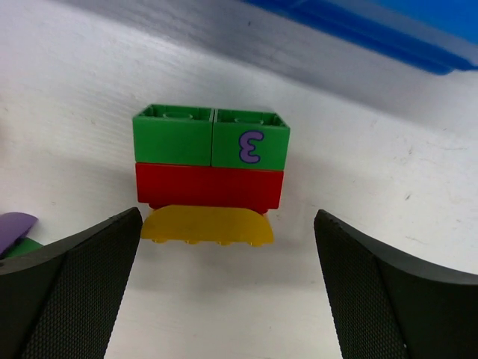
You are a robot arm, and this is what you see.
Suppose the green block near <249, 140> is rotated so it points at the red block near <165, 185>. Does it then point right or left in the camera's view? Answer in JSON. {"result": "left"}
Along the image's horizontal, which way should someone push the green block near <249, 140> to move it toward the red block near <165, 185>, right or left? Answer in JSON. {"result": "left"}
